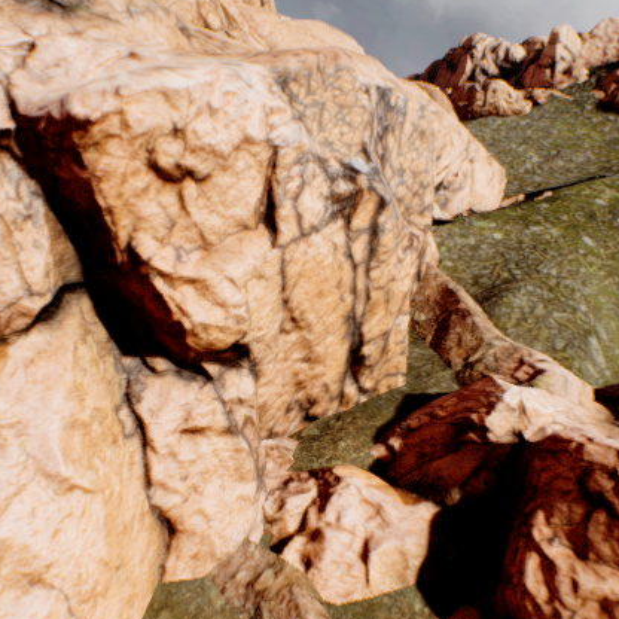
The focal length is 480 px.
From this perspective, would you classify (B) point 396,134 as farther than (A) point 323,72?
Yes

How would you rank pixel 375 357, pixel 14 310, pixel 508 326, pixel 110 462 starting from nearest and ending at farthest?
pixel 14 310, pixel 110 462, pixel 375 357, pixel 508 326

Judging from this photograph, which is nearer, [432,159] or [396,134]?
[396,134]

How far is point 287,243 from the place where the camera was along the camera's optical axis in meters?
17.3

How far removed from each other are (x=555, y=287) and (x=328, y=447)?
21.7 meters

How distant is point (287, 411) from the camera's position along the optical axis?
70.6 feet

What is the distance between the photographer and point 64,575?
12179mm

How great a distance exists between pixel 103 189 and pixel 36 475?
8458 mm

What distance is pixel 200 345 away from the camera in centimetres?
1631

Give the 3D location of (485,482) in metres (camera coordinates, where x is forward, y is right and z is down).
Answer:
(18.70, 7.02, 7.01)

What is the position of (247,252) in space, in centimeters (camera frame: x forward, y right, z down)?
(1653, -215, -185)

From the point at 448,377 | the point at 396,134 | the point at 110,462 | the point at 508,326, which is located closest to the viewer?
the point at 110,462

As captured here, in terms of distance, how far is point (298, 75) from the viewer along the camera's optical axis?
1969cm

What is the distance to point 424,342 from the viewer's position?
3013 centimetres

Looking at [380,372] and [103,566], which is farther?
[380,372]

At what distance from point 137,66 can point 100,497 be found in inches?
608

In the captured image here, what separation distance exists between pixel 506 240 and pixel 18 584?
125 ft

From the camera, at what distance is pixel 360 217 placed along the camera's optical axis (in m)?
19.4

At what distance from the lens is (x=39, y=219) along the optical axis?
1467 centimetres

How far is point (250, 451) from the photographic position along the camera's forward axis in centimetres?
1717

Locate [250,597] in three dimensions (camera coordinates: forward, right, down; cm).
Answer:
(1489, -198, 973)

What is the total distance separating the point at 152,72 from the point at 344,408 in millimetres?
16930

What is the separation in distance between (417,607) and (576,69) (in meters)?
90.4
